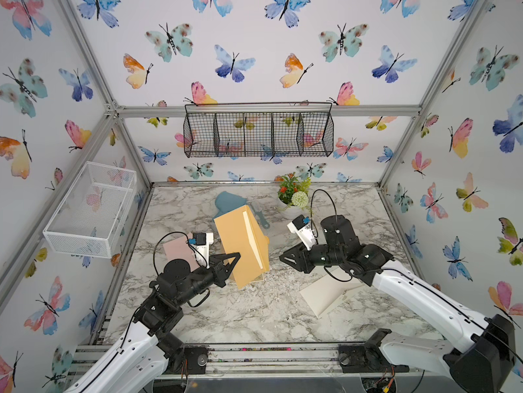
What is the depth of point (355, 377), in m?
0.736
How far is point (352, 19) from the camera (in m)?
0.755
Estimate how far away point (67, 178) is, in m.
0.704
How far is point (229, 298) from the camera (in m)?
0.880
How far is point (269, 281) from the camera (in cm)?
92.5
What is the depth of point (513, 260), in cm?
63.1
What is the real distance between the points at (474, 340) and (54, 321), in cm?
98.2
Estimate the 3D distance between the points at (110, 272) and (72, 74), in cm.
70.7
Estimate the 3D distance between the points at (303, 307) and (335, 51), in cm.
87.3
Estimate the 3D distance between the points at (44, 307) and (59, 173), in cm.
37.8
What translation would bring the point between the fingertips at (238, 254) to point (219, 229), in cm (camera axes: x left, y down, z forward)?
5.0, -7.7, -4.1
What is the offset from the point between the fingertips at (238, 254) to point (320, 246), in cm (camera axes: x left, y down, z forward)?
-21.9, -3.2, -5.4
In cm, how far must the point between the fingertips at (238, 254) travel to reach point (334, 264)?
26.1
